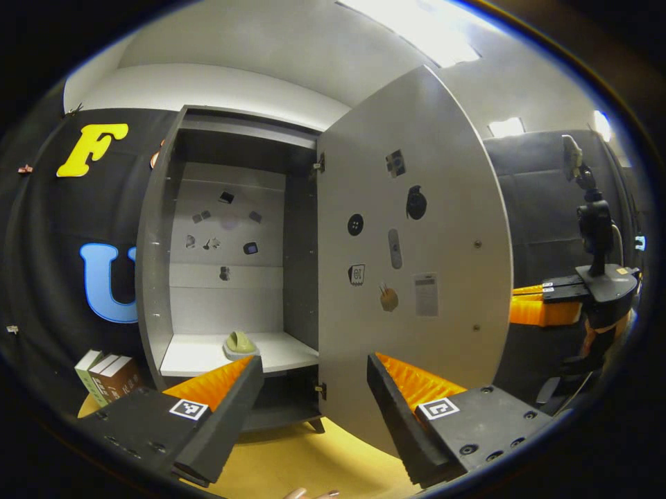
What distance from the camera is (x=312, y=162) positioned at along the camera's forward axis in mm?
566

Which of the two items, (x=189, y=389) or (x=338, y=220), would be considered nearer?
(x=189, y=389)

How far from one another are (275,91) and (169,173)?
4.046 feet

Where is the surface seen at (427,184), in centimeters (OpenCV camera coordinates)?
(12.2, -9.3, 25.4)

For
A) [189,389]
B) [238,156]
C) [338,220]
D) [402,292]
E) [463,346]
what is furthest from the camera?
[238,156]

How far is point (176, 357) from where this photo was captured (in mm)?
331

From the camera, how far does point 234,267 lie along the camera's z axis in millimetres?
624

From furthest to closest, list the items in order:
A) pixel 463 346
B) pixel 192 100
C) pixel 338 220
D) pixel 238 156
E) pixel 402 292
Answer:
pixel 192 100, pixel 238 156, pixel 338 220, pixel 402 292, pixel 463 346

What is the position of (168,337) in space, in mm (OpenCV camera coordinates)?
(-406, 251, 401)

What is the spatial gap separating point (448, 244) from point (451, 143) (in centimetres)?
14.5

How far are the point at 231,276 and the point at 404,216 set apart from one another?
0.54 m

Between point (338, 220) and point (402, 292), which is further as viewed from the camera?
point (338, 220)

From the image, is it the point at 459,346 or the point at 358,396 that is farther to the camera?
the point at 358,396

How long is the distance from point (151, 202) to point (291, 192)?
43.4 centimetres

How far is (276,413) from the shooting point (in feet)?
1.28

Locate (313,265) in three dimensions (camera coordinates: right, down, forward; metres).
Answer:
(-0.044, 0.042, 0.499)

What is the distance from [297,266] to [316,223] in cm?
17.0

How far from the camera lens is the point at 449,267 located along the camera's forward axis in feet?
0.74

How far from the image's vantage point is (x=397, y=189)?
0.29m

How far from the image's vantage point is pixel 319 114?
1280mm

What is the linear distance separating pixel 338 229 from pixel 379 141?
19.4 centimetres

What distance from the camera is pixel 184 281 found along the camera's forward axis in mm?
532

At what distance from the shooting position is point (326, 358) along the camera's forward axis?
1.336 feet
